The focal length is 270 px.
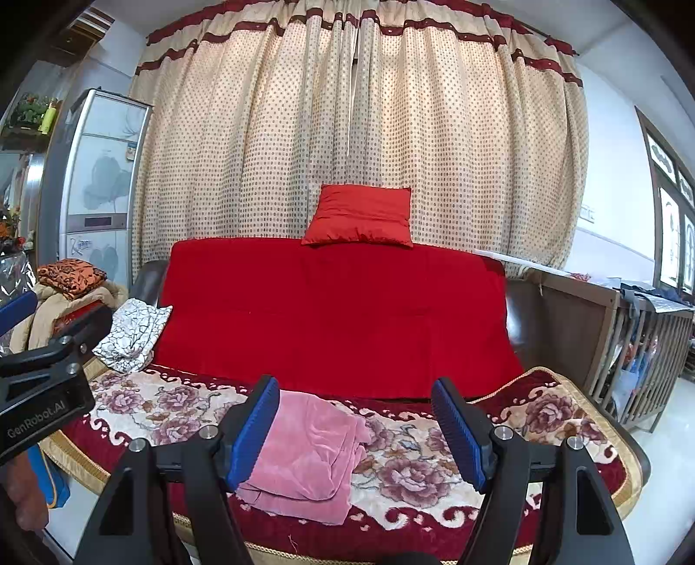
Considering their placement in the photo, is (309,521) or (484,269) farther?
(484,269)

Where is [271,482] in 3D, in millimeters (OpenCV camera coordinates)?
(-124, 272, 332)

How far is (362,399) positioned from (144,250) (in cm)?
138.3

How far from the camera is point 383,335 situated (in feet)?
2.751

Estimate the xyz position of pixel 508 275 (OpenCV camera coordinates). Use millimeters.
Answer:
(711, -139, 1058)

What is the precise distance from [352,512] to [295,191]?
1.182m

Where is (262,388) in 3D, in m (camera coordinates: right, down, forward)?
(-0.040, 0.037, 0.110)

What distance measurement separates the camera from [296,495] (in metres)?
0.323

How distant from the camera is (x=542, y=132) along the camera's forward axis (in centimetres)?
94.1

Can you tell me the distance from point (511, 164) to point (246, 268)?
1.291 meters

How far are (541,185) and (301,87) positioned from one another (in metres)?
1.324

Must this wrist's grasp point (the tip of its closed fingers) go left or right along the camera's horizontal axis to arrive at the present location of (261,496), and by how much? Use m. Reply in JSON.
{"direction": "left", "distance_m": 0.147}

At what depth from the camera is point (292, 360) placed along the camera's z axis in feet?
2.695

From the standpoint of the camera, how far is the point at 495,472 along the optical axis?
0.065 m

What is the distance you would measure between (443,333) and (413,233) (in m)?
0.509

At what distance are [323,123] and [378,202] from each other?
0.474 meters

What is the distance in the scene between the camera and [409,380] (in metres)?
0.774

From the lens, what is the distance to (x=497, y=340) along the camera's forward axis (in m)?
0.846

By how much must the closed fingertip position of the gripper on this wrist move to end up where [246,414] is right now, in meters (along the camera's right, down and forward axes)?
(-0.042, 0.005, -0.038)

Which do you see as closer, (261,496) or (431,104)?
(261,496)

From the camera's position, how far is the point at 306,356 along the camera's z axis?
0.827m

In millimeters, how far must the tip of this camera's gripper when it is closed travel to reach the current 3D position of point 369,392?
679

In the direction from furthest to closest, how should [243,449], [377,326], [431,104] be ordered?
[431,104]
[377,326]
[243,449]

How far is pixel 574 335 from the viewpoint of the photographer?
28.54 inches

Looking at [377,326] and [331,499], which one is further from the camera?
[377,326]

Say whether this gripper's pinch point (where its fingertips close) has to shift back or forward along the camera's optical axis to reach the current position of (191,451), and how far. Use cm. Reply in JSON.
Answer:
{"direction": "back", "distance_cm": 6.1}

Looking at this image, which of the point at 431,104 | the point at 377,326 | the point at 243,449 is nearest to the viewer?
the point at 243,449
